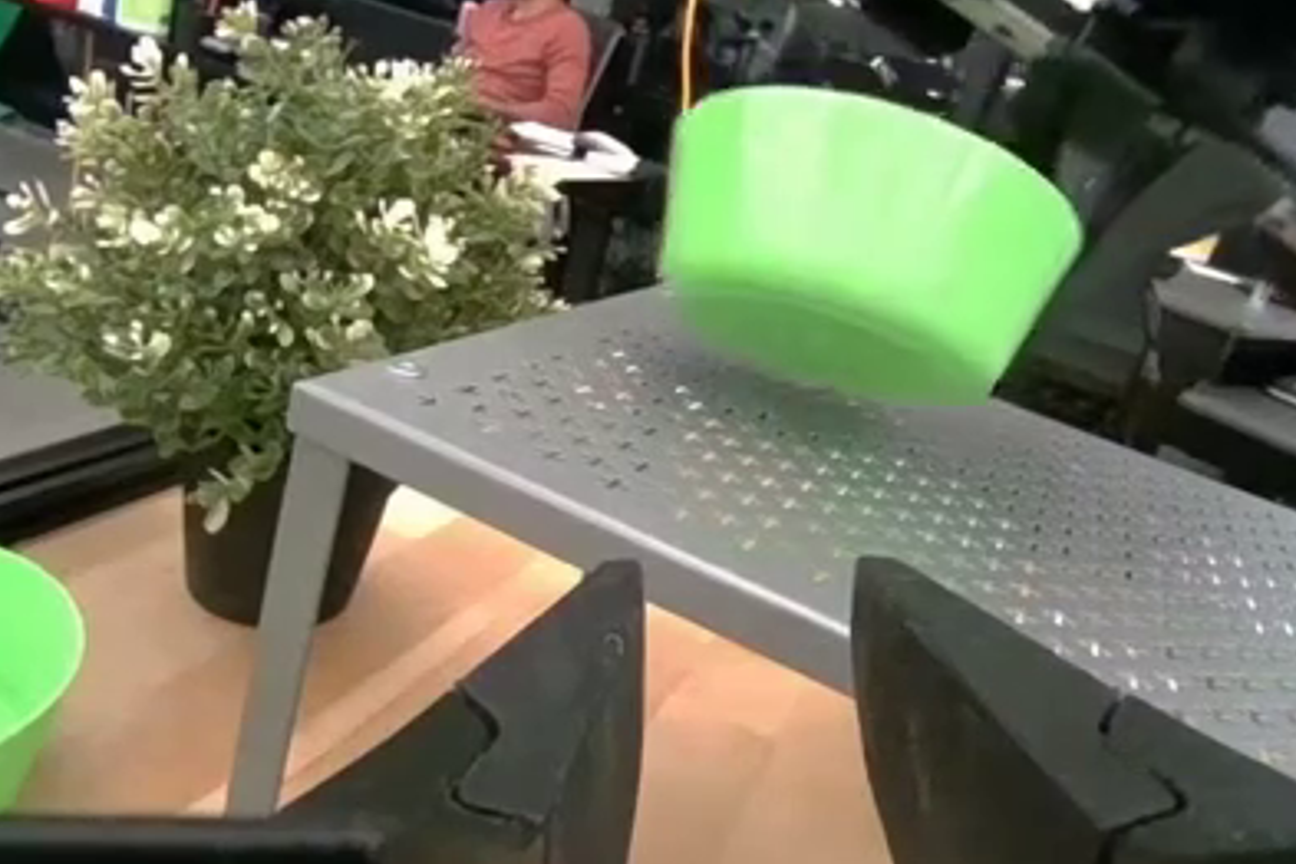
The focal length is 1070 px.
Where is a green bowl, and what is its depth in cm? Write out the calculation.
Location: (868, 252)
Edge pixels: (670, 198), (1051, 293)
Span in pixels = √((1051 - 670)² + (293 - 198)²) = 393 px
True span ≈ 10.2 cm
Depth = focal length × true span / span in pixels = 1070 × 10.2 / 393 = 27.8 cm
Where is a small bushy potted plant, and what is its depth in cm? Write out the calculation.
Location: (288, 235)
Edge pixels: (110, 407), (428, 68)
Span in pixels = √((428 - 110)² + (407 - 68)²) = 465 px
True span ≈ 14.9 cm
Depth = focal length × true span / span in pixels = 1070 × 14.9 / 465 = 34.3 cm
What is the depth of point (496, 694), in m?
0.075
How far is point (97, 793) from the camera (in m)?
0.312
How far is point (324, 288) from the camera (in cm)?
31.8
